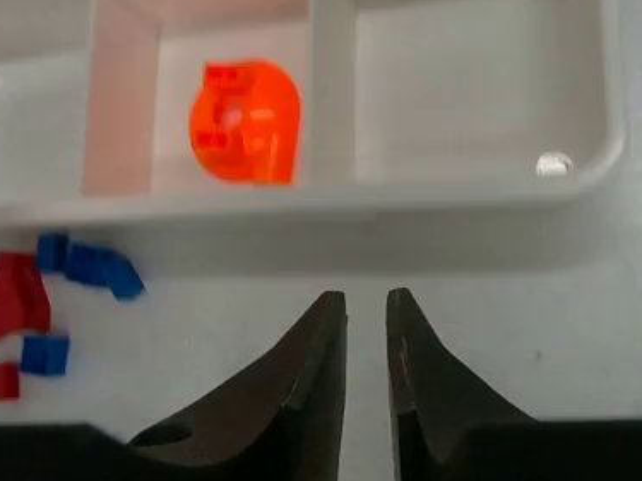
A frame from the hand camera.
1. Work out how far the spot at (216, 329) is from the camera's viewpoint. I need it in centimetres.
26.0 centimeters
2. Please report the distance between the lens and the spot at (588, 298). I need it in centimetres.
20.6 centimeters
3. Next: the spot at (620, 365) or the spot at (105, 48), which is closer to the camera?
the spot at (620, 365)
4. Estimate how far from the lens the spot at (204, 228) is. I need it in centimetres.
26.7 centimeters
